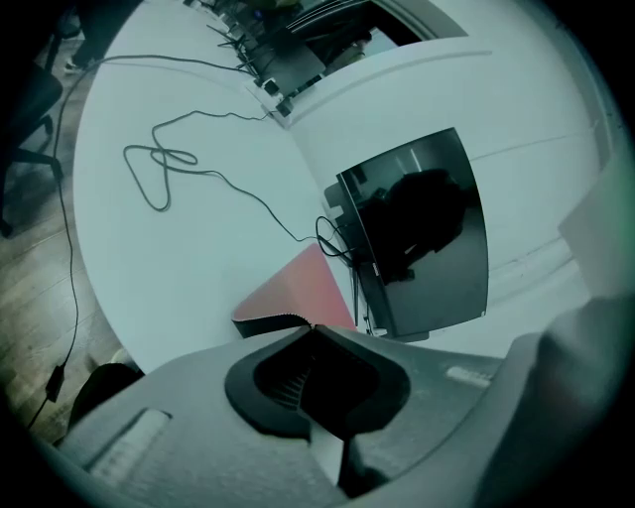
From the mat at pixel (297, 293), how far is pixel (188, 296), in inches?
7.2 inches
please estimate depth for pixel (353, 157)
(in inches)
21.4 inches
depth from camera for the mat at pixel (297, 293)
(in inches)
10.8 inches
